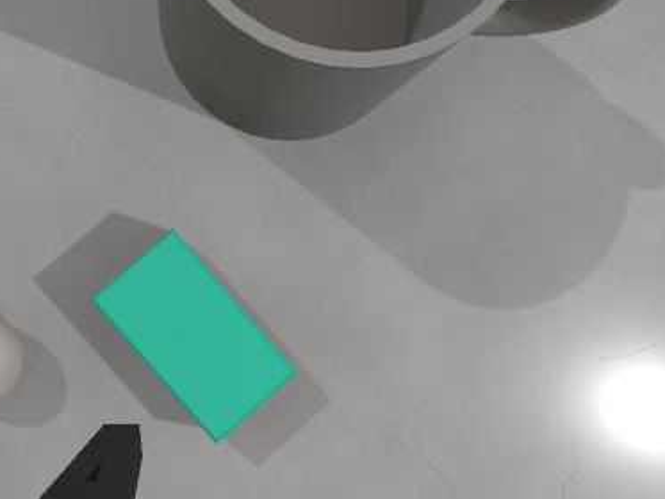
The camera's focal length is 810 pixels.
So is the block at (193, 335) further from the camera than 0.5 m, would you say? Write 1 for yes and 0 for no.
0
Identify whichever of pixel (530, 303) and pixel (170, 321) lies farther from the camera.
pixel (530, 303)
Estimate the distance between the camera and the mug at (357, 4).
0.241 m
